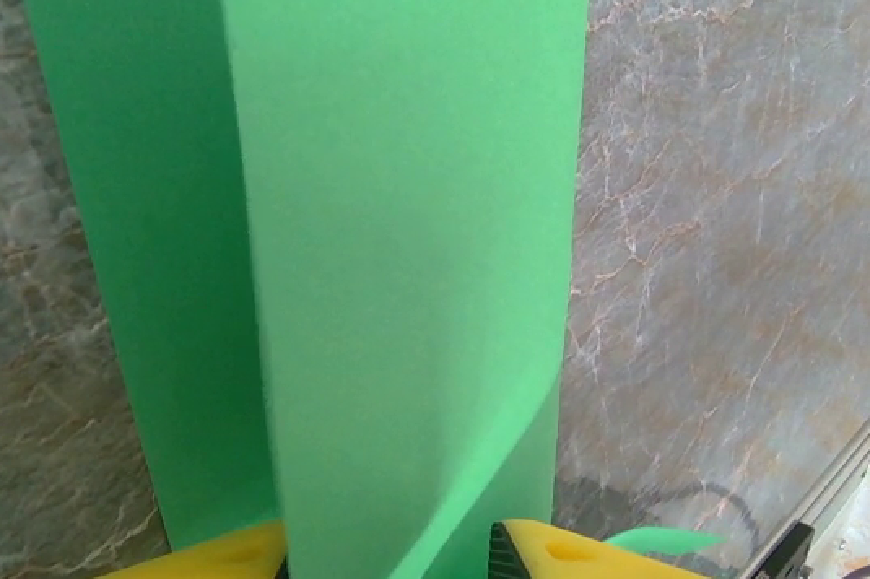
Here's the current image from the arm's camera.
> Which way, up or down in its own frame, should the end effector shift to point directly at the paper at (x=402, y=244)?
Up
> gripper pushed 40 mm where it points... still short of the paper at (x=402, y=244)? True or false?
False
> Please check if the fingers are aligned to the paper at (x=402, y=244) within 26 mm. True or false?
False
